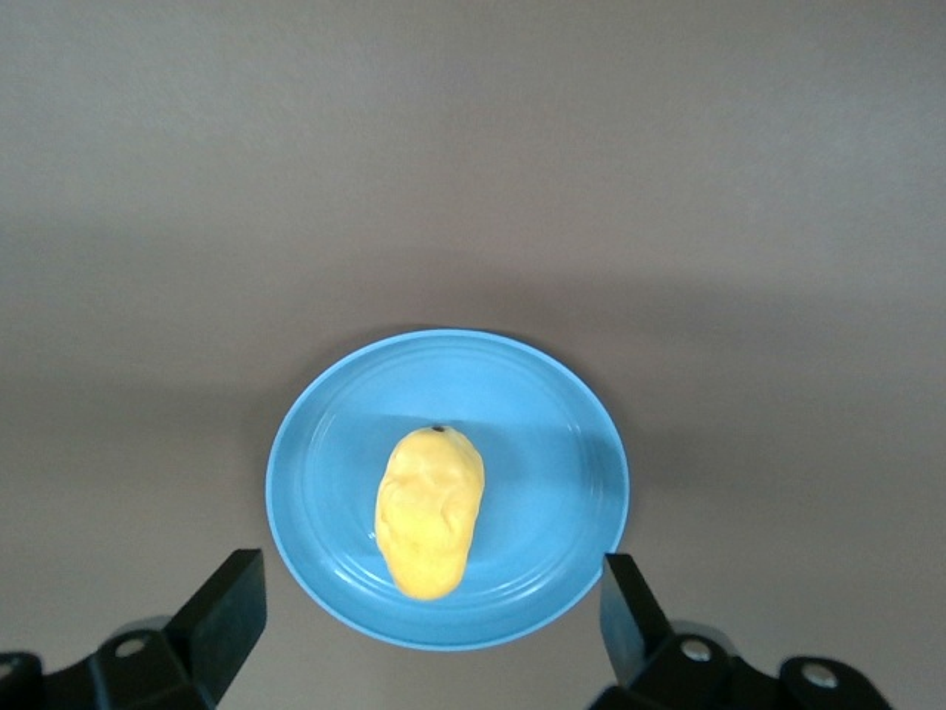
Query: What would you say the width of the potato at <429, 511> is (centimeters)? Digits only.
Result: 4.9
